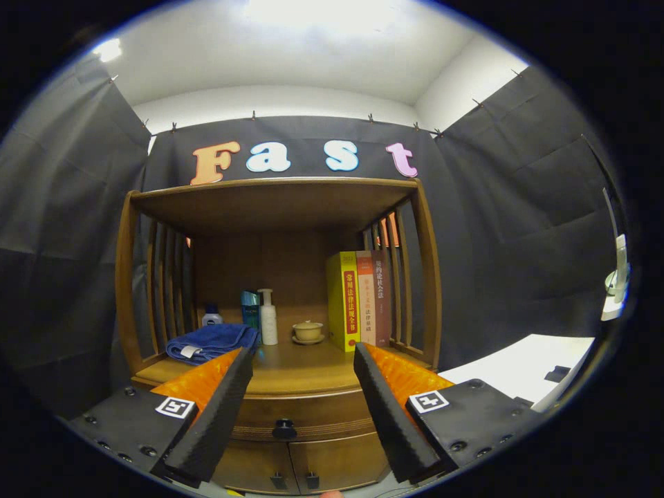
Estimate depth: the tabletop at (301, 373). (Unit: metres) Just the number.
0.373
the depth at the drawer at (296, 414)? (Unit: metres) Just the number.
0.278
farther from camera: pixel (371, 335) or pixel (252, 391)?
pixel (371, 335)
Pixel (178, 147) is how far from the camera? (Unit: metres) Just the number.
1.013
